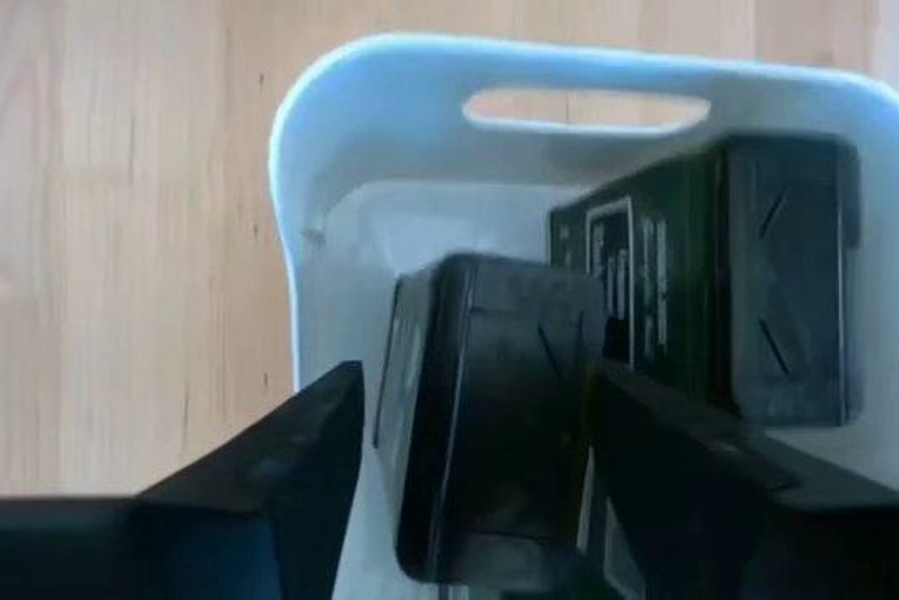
If a tool sits on the right side of the green label at (688, 275) in the camera's view and pushes it sideways, will the green label at (688, 275) move away from the gripper? Format: JSON
Answer:
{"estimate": "no"}
Which direction, right or left, do you sweep the green label at (688, 275) to get it farther from the gripper, as the camera sees it? Format: JSON
Answer:
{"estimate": "right"}
